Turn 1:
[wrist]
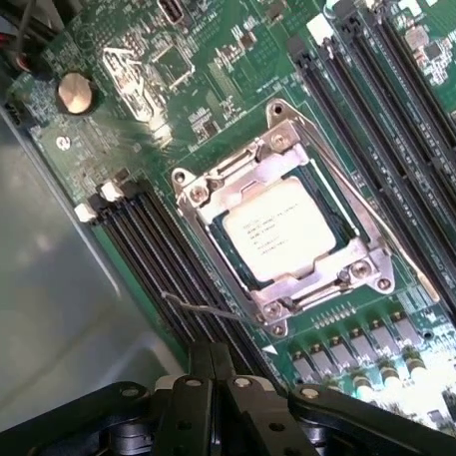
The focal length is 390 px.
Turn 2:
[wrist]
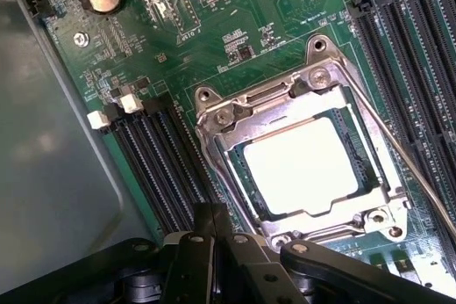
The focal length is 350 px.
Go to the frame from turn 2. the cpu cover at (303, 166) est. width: 43 millimeters
